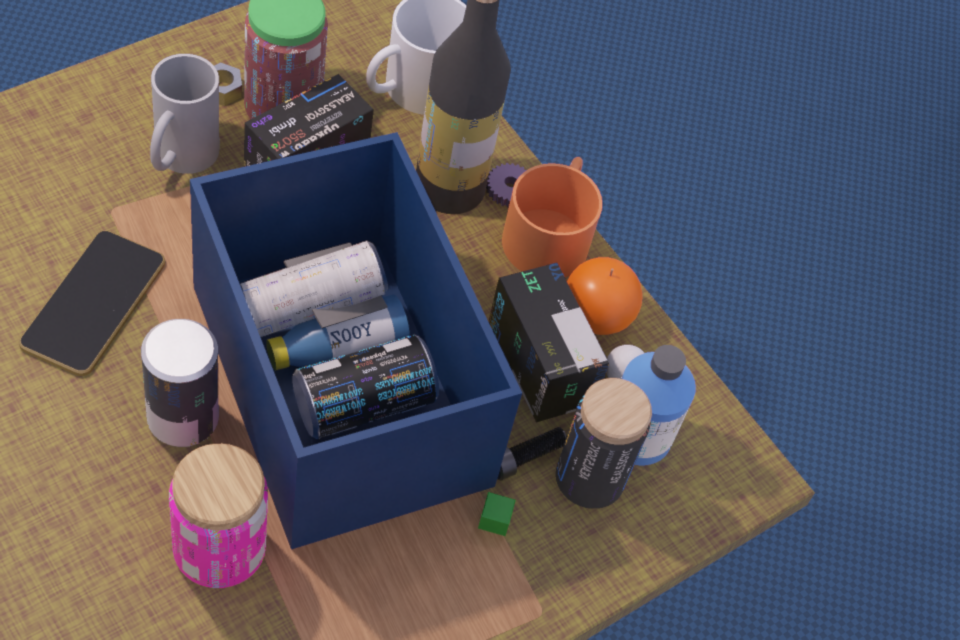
the bottle at column 338, row 337 camera range: 1.50 meters.
camera range gap the box at column 308, row 123 over the can at column 181, row 382: 0.24 meters.
z offset point column 725, row 292 from point column 25, row 630: 1.36 meters.
the mug at column 552, row 210 observed depth: 1.68 meters.
3D distance between point column 633, row 569 and the box at column 308, row 123: 0.55 meters.
